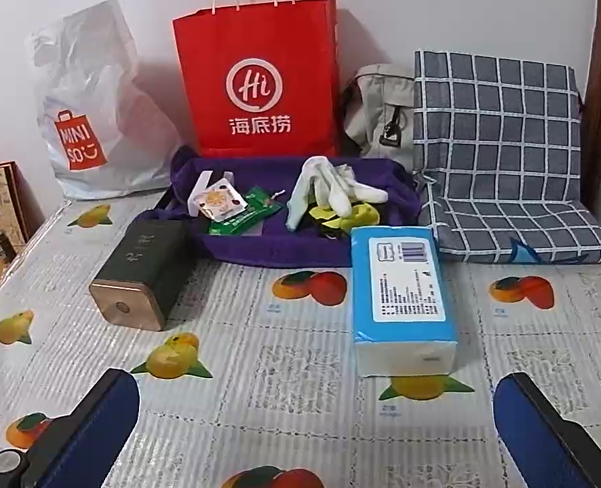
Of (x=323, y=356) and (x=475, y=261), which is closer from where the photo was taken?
(x=323, y=356)

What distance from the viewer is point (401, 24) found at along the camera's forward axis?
0.612 m

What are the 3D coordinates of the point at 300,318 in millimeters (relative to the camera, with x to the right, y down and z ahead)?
(-1, 79, 436)

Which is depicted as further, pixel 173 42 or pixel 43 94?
pixel 173 42

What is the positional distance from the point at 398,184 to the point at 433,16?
0.312 m

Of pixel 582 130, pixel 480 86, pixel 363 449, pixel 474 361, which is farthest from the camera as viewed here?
pixel 582 130

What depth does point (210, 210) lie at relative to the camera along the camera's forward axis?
1.805 ft

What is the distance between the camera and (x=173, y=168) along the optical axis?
0.658m

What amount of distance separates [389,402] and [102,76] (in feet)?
1.828

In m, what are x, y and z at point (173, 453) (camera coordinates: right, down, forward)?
(-0.111, 0.181, 0.319)

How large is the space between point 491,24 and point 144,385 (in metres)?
0.728

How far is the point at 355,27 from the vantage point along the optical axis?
2.049ft

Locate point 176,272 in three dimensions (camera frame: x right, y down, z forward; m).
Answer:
(-0.141, 0.031, 0.460)

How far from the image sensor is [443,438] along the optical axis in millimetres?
310

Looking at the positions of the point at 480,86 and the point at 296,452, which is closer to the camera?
the point at 296,452

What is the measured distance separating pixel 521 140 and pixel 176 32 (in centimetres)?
52.8

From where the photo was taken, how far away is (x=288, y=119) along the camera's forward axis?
613 mm

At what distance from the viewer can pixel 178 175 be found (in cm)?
63.7

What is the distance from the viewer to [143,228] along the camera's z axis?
482mm

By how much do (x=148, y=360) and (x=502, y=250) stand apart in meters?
0.417

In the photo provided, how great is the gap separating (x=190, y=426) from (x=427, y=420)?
0.209 m

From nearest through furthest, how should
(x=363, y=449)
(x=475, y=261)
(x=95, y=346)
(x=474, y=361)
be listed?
(x=363, y=449) < (x=474, y=361) < (x=95, y=346) < (x=475, y=261)

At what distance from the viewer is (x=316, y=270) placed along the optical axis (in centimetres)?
49.0
